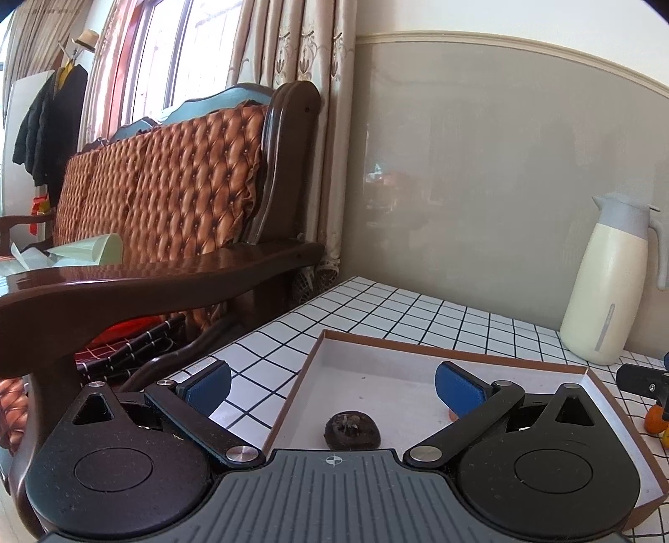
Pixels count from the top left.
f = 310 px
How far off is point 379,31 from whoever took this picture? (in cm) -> 52.8
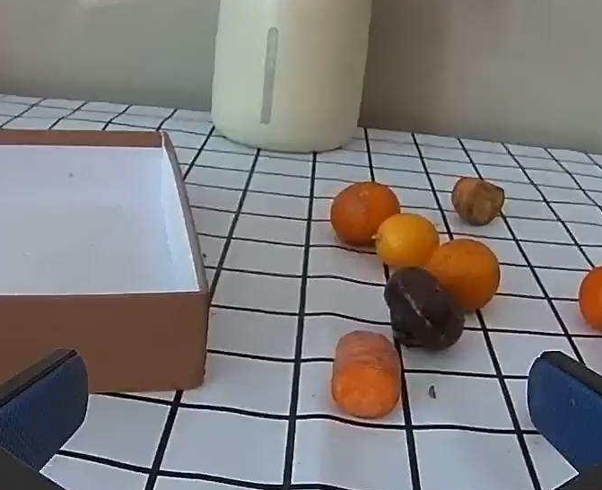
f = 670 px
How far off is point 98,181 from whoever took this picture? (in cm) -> 42.9
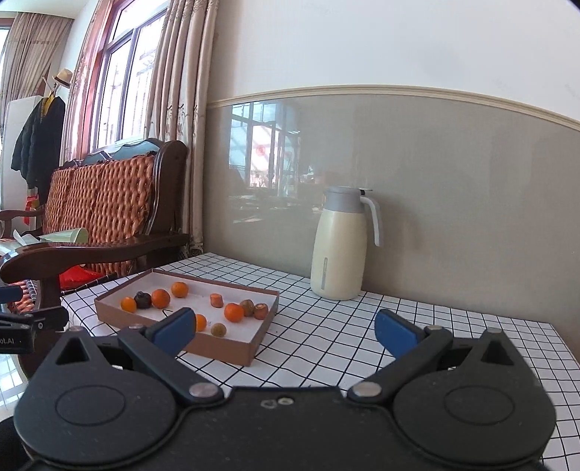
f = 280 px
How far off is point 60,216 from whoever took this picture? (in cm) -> 129.7
